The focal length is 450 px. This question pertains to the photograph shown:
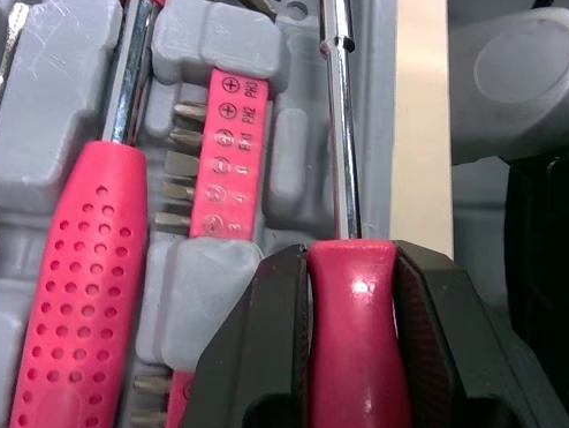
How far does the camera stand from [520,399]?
2.22 inches

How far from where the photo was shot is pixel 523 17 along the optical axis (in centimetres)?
26.3

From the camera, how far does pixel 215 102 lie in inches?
4.86

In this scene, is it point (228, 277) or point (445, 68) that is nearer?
point (228, 277)

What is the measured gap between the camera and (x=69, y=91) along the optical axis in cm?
12.0

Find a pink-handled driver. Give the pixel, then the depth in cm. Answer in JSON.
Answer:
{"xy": [343, 115], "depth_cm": 11.9}

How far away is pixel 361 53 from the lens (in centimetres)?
13.7

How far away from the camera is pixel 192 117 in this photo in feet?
0.407

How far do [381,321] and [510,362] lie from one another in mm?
26

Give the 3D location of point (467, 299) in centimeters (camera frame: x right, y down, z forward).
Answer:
(2.9, 1.3, 7.0)

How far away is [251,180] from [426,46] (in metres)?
0.085

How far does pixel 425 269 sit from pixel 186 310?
59 millimetres

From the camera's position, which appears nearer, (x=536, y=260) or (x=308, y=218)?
(x=308, y=218)

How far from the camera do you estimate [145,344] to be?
0.110 meters

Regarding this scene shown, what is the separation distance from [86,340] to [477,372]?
3.23 inches

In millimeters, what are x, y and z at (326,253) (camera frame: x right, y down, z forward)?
(8, 8, 90)

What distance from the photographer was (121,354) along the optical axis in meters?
0.105
